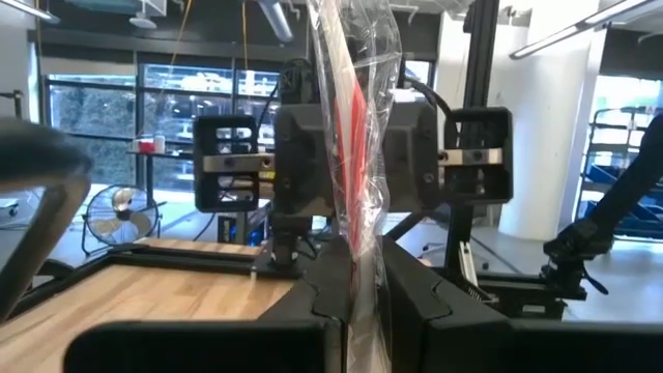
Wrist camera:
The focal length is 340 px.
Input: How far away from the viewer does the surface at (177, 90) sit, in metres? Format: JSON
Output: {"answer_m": 4.411}
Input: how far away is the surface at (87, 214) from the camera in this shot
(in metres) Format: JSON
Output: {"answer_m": 2.992}
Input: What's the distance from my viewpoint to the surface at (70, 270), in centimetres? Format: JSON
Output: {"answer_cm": 61.7}
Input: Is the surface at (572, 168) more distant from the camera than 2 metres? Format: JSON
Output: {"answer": true}
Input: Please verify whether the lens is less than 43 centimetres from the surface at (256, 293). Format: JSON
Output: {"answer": false}
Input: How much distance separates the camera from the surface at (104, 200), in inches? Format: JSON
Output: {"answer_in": 122.7}
